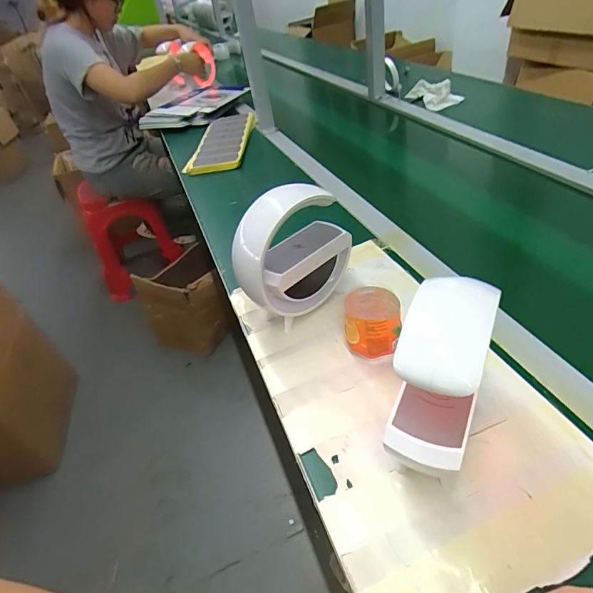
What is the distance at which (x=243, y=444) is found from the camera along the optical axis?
1.19 metres

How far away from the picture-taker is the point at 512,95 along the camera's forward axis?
4.145ft

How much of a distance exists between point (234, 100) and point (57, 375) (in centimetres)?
103.4

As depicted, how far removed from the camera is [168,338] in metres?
1.55

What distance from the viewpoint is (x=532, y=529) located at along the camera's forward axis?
1.017ft

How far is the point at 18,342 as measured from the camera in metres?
1.18

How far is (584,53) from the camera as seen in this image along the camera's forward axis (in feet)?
5.03

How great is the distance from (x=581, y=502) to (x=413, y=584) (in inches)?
5.81

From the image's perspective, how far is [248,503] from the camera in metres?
1.08

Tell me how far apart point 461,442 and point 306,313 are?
27.0 centimetres

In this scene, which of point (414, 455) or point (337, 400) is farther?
point (337, 400)

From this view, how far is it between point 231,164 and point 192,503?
876 millimetres

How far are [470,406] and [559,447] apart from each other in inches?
5.03

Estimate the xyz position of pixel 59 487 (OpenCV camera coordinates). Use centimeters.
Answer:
(-63.9, 51.6, 110.4)

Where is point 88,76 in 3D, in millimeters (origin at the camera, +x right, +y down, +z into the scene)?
(-665, -704, 1311)

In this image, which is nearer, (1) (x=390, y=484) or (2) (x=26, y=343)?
(1) (x=390, y=484)

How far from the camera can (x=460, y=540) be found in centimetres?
31.3

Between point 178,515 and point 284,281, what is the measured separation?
2.932 feet

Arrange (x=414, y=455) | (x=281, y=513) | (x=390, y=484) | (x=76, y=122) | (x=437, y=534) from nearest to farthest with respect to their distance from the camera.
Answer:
(x=414, y=455)
(x=437, y=534)
(x=390, y=484)
(x=281, y=513)
(x=76, y=122)

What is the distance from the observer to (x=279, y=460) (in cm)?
115.1

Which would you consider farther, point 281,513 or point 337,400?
point 281,513

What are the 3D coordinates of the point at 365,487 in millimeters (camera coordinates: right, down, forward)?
(59, 165, 353)

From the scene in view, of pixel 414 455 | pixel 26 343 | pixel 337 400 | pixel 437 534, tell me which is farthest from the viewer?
pixel 26 343
